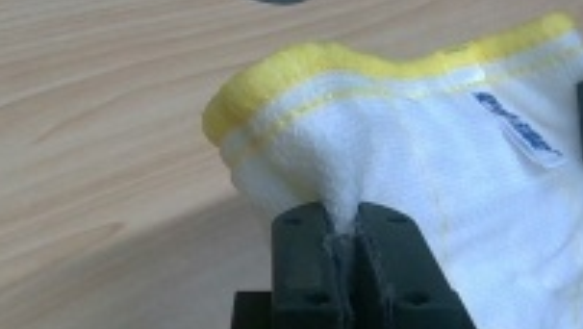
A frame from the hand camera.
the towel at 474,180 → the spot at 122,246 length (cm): 12.6
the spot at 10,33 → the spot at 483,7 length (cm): 24.2
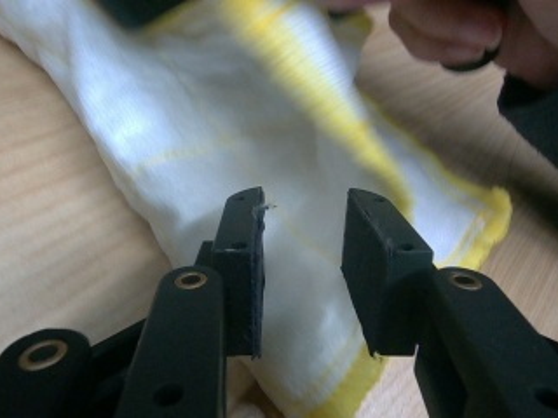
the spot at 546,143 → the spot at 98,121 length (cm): 17.8
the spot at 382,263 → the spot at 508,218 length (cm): 12.9
